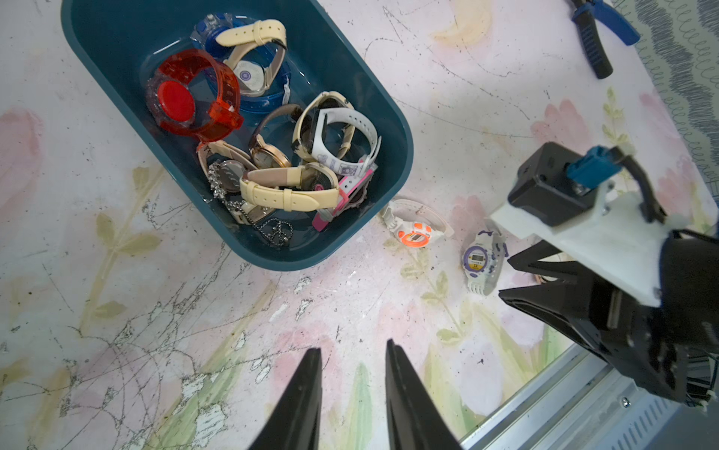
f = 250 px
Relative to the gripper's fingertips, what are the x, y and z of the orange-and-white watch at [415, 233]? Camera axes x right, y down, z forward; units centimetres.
(5.7, -3.8, 14.0)
